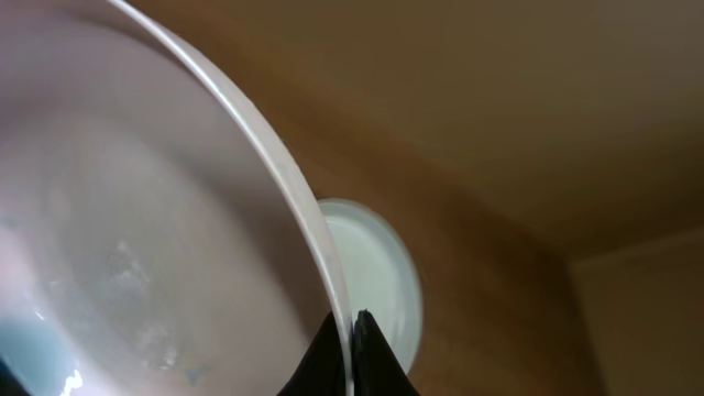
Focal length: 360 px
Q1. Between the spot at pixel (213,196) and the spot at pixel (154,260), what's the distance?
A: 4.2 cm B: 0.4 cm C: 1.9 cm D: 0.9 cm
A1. A

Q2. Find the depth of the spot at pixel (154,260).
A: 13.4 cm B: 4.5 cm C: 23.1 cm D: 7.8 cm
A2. A

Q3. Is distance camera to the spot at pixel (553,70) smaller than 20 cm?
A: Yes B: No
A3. B

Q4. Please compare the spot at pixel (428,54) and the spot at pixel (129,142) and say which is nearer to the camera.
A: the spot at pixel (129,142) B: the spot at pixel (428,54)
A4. A

